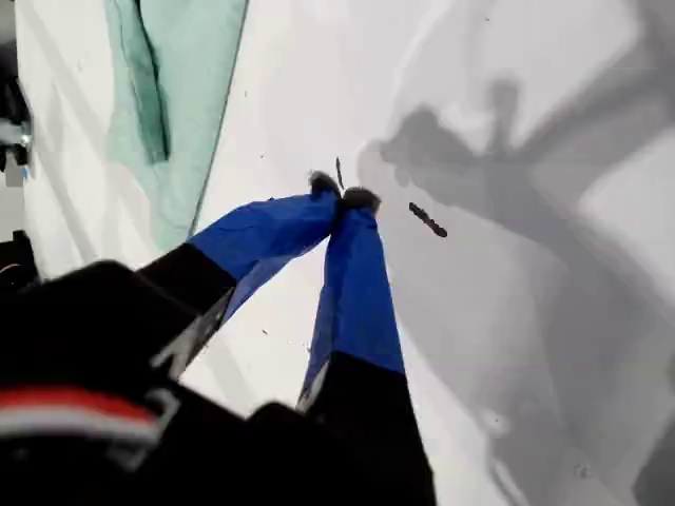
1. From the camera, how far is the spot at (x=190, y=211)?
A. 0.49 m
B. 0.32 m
B
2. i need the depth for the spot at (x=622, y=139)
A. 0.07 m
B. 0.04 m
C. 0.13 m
C
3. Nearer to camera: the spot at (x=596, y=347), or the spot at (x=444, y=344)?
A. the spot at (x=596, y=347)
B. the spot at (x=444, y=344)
A
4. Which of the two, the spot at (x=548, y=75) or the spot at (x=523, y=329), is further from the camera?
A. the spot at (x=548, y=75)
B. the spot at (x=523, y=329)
B
